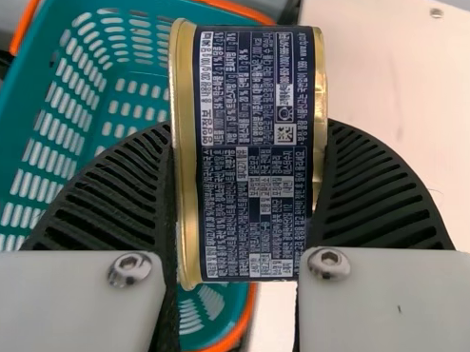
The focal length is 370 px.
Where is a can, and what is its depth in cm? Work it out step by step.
Pixel: (258, 153)
Edges: (245, 27), (257, 280)
Size in pixels = sqrt((257 - 245)**2 + (280 - 27)**2) = 253 px
Physical size ~ 8.2 cm
Depth = focal length * physical size / size in pixels = 370 * 8.2 / 253 = 12.0 cm
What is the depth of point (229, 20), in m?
0.466
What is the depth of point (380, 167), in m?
0.105
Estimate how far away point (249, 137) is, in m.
0.115
